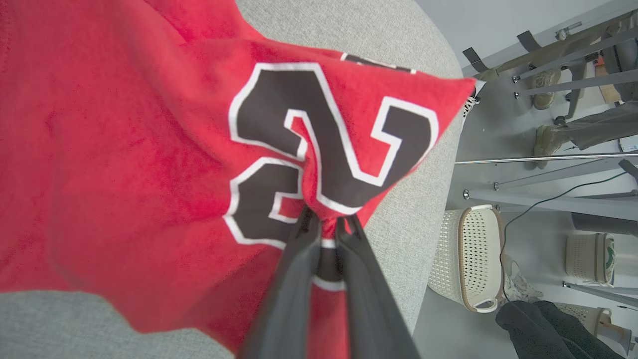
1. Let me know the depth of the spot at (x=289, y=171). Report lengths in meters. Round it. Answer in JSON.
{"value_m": 0.10}
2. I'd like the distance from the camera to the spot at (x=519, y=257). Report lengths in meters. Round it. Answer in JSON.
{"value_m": 1.16}
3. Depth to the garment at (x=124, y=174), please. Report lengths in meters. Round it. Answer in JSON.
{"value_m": 0.10}
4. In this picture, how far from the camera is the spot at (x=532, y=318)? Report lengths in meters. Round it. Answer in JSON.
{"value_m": 0.67}
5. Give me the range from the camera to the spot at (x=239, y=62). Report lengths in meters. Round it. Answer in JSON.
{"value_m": 0.10}
